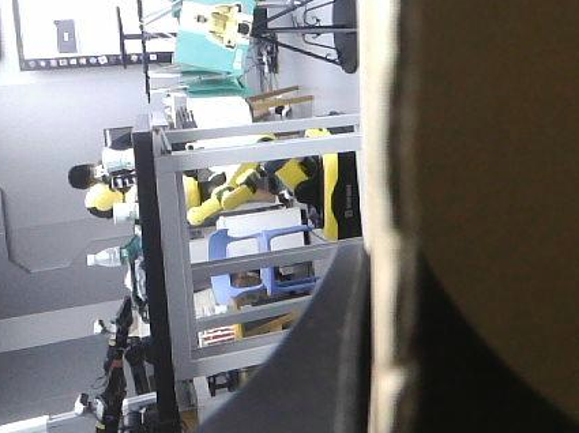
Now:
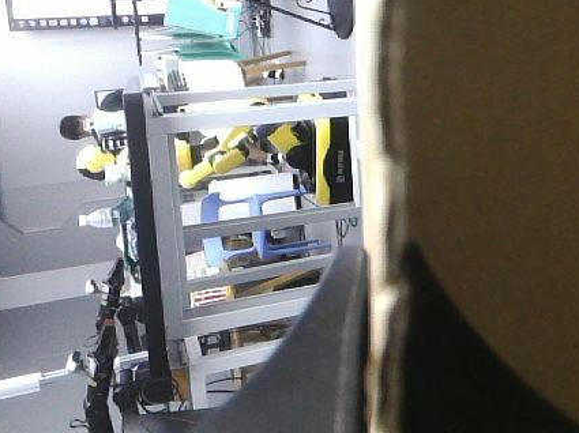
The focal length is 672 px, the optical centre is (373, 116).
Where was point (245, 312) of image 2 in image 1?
[254, 351]
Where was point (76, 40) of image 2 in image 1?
[86, 78]
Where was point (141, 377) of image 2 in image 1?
[149, 420]
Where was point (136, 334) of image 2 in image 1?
[145, 375]
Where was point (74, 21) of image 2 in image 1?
[83, 60]
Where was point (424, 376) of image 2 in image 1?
on the gripper
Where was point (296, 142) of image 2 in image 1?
[304, 177]
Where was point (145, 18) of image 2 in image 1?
[153, 56]
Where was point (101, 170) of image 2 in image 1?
[109, 209]
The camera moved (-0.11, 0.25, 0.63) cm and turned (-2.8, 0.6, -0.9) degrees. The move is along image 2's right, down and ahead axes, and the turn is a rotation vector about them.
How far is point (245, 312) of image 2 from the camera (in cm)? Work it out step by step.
Same point in image 1: (254, 351)
Lens distortion: small
Without the rotation = (254, 351) rotated by (2.8, -0.6, 0.9) degrees = (245, 313)
Parallax in y = 313 − 312 = 1 px, too small to triangulate
Depth ≈ 183.2 cm
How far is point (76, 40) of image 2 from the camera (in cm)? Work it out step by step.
Same point in image 1: (86, 78)
Lens distortion: small
Without the rotation = (86, 78) rotated by (2.8, -0.6, 0.9) degrees = (77, 40)
Parallax in x = 77 − 76 = 1 px, too small to triangulate
Depth ≈ 485.9 cm
